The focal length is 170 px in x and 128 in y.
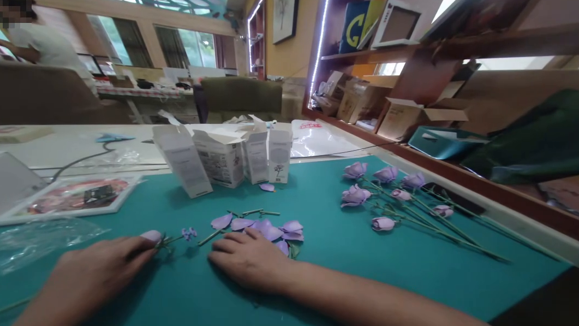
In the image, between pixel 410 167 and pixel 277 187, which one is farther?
pixel 410 167

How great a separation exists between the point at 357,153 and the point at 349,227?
1.788 feet

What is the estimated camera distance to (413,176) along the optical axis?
51.8cm

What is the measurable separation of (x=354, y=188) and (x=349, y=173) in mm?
128

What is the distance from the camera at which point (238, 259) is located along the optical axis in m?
0.240

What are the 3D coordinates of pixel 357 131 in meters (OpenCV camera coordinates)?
(0.381, -0.228, 0.959)

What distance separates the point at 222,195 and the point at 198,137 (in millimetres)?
204

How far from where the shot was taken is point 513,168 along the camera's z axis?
0.437 m

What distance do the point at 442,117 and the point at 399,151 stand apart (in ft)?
0.716

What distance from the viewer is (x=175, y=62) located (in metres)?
5.809

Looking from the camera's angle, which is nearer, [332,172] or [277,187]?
[277,187]

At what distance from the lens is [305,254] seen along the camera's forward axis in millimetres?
301

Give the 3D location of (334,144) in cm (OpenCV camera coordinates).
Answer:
(24.9, -13.3, 93.4)

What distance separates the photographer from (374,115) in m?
1.017

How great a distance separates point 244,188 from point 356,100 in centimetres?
87.1

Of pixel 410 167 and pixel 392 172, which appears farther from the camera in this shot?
pixel 410 167

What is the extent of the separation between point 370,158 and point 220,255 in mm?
787

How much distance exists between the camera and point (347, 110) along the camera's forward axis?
1.025 metres

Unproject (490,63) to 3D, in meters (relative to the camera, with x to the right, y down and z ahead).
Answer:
(2.212, -1.450, 1.877)

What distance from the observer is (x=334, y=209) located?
43.1 centimetres

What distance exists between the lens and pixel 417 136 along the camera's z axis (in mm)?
663
